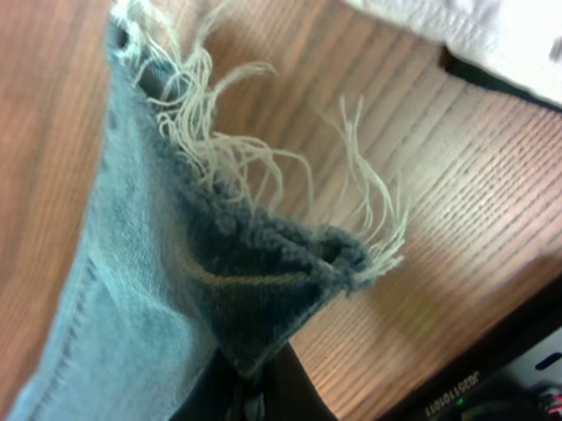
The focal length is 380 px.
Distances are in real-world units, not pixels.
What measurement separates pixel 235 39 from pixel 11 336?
252 mm

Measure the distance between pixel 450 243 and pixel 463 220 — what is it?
15mm

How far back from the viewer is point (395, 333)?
0.806 feet

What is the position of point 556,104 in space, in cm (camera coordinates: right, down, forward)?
(12.5, -4.8, 18.1)

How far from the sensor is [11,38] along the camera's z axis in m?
0.169

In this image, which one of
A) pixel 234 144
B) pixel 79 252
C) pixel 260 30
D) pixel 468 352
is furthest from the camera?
pixel 468 352

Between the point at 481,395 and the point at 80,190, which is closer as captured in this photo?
the point at 80,190

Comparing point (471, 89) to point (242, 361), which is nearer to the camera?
point (242, 361)

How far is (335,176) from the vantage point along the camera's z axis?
0.199 meters

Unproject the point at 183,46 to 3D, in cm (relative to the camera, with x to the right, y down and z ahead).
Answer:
(-4.5, -7.6, 17.1)

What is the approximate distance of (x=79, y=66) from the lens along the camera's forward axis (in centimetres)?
17.5

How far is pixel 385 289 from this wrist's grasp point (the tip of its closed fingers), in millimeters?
153

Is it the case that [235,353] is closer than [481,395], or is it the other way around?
[235,353]

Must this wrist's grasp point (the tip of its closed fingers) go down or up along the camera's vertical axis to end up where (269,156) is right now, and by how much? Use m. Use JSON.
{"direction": "up", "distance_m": 0.062}

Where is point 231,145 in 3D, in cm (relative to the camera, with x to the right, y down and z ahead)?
(-2.6, -3.3, 19.2)

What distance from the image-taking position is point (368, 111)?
0.607 ft

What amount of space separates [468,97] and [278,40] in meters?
0.092

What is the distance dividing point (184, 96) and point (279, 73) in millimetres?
45

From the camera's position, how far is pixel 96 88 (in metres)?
0.179

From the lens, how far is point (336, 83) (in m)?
0.179

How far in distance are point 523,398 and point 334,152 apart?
0.186 m

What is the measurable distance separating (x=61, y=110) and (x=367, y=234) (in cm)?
17.4

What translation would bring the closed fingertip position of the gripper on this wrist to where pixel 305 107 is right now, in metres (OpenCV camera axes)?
(0.019, -0.084, 0.089)

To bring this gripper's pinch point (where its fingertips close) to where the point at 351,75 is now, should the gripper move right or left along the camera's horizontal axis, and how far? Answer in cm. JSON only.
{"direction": "right", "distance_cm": 4.0}

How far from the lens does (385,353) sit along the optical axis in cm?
25.3

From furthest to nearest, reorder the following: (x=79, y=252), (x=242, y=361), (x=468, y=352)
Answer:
(x=468, y=352)
(x=79, y=252)
(x=242, y=361)

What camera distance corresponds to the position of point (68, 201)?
20.7cm
